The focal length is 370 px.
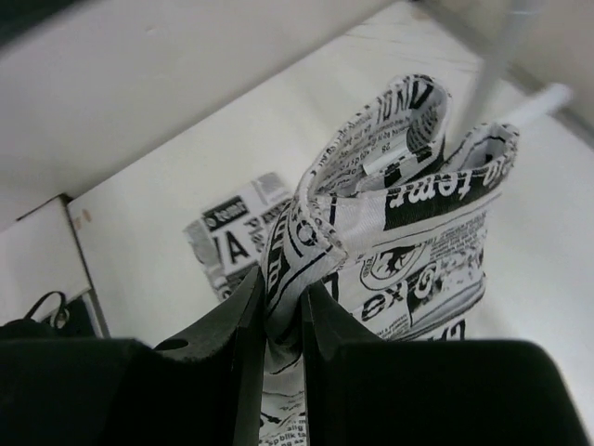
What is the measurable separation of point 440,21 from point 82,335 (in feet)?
2.522

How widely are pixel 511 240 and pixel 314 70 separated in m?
0.418

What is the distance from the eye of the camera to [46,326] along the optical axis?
0.448 metres

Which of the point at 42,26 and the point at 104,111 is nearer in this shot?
the point at 42,26

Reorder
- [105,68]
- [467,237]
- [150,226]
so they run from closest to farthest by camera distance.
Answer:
[467,237] < [105,68] < [150,226]

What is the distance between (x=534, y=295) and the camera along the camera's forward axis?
0.436 metres

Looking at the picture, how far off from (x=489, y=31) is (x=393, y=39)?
15.0 cm

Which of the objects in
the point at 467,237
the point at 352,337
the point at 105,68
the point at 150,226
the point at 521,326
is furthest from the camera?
the point at 150,226

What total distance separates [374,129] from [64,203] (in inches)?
25.47

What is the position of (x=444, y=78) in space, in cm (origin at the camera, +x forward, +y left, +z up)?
(58.2, -23.2, 23.5)

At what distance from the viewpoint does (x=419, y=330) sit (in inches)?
7.08

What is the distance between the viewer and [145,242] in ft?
1.872

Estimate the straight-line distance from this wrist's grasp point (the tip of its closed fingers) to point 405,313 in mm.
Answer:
68

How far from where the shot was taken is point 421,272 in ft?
0.569

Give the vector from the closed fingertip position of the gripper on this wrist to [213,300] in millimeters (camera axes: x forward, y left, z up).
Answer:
(362, 113, -85)

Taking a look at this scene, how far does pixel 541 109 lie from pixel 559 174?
96 millimetres

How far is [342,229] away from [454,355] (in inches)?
3.64

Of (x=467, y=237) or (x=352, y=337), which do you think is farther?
(x=467, y=237)

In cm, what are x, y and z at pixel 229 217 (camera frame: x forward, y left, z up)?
(55.7, 10.5, 1.2)

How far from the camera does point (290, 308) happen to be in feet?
0.390

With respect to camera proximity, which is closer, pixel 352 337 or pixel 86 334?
pixel 352 337

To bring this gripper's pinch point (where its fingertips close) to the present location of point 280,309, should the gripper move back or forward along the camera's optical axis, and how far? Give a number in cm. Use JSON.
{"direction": "back", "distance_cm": 2.9}

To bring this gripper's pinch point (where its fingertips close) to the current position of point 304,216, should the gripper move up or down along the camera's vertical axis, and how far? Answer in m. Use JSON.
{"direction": "up", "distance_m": 0.022}

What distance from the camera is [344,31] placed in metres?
0.661

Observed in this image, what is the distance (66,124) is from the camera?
54.0cm

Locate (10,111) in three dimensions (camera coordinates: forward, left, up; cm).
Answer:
(48.7, 38.7, 15.4)

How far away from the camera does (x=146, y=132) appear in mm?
622
